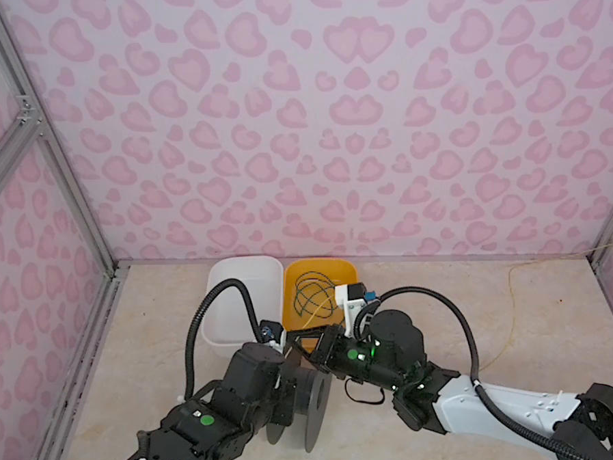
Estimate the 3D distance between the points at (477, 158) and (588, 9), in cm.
30.8
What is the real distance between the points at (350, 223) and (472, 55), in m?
0.43
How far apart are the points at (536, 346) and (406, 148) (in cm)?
49.0
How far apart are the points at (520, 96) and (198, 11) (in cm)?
59.8
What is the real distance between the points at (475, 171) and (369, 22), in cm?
37.9
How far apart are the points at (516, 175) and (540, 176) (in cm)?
5.1
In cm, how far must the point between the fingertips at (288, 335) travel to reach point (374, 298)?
15.0
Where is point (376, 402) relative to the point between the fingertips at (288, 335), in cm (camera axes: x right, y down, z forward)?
13.7, 10.0, -4.4
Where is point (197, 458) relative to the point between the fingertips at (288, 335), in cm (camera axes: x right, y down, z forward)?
-7.6, 11.3, -28.0
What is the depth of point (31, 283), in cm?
97.4
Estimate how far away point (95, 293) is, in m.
1.23
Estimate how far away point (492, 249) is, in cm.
125.5
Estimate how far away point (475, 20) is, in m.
0.87
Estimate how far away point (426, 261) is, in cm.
123.7
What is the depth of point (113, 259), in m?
1.25
